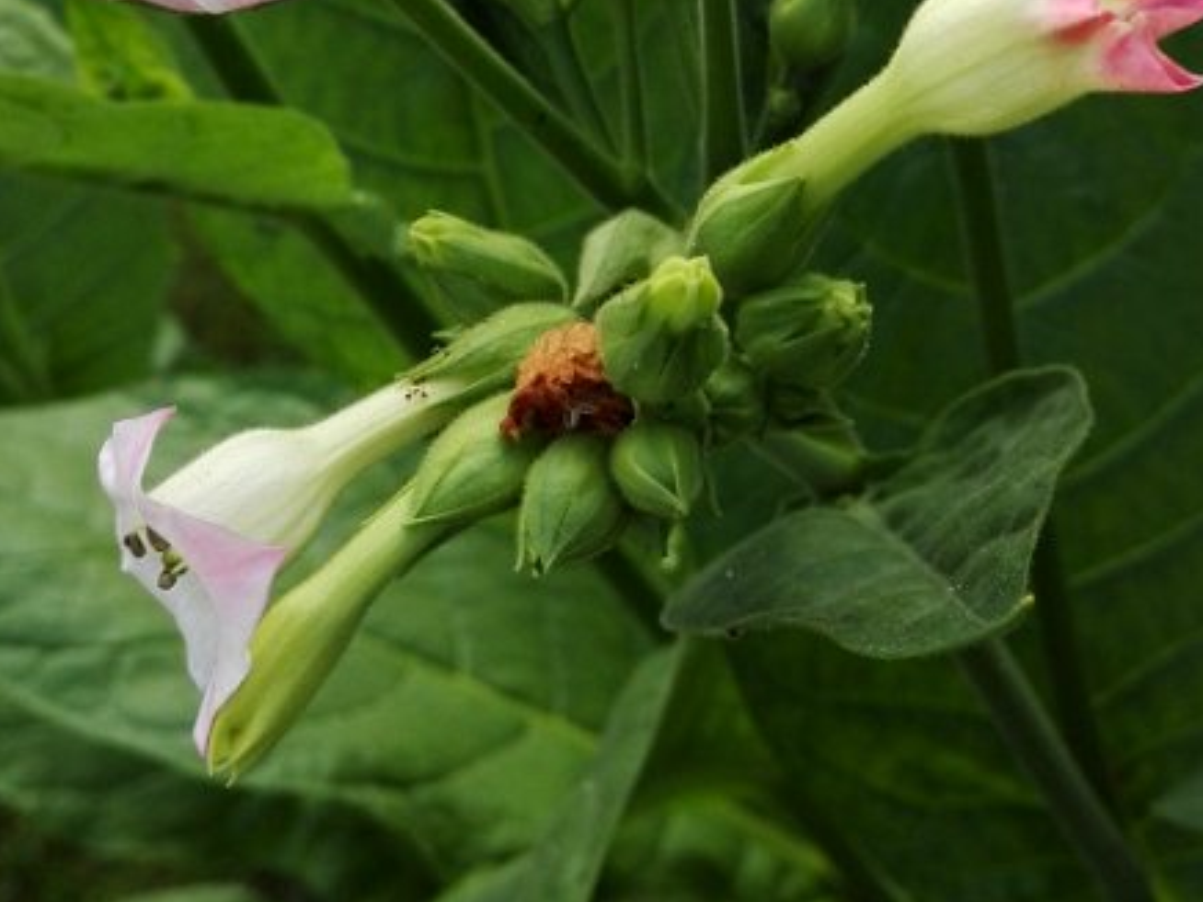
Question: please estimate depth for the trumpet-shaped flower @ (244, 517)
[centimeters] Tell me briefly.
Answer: Approximately 31.6 centimeters.

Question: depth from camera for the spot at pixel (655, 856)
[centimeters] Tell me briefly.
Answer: Roughly 49.2 centimeters.

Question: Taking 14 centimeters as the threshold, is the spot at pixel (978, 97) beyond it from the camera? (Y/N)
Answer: Y.

